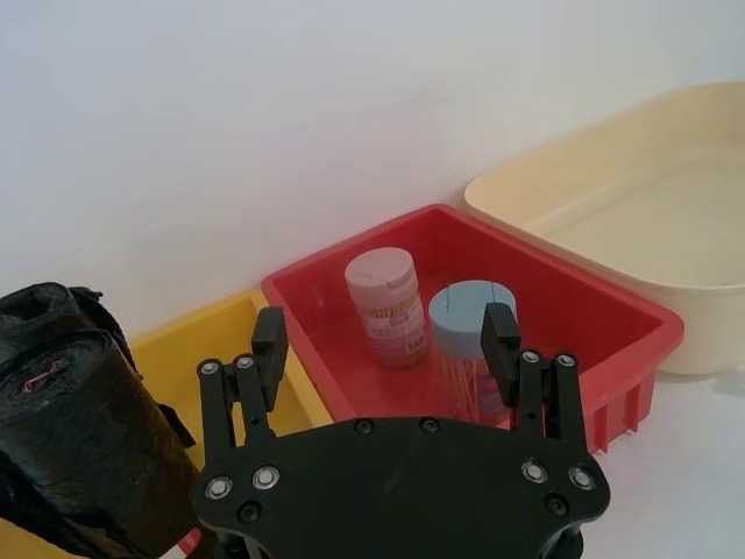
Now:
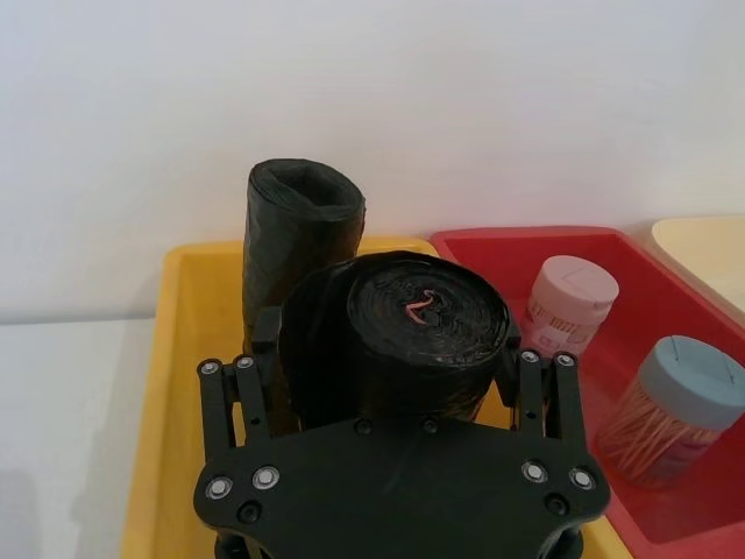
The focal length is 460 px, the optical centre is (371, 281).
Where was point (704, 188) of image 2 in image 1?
[491, 139]
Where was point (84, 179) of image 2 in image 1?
out of view
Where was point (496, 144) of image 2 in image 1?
[264, 186]
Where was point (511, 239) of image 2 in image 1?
[329, 255]
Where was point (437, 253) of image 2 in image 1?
[256, 296]
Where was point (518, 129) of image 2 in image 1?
[275, 166]
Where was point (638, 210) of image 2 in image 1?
[439, 181]
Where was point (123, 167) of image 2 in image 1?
out of view
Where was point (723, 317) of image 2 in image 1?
[521, 247]
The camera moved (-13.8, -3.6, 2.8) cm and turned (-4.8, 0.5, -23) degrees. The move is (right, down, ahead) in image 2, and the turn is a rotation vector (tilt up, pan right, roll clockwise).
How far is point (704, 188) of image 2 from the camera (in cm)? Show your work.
Match in image 1: (491, 139)
Lens distortion: small
With the camera's turn undone = (491, 139) rotated by (4.8, -0.5, 23) degrees = (544, 157)
Parallax in x = 544 - 704 = -160 px
Pixels from centre = 544 - 371 = 173 px
Depth = (focal length * move right - pixels from centre * move ahead) / parallax = (460 * (-13.8) - 173 * 2.8) / (-160) = (-6348 - 484.4) / (-160) = -6832.4 / (-160) = 42.7 cm
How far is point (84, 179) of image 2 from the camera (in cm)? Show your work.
Match in image 1: out of view, so can't triangulate
Depth: about 29.0 cm
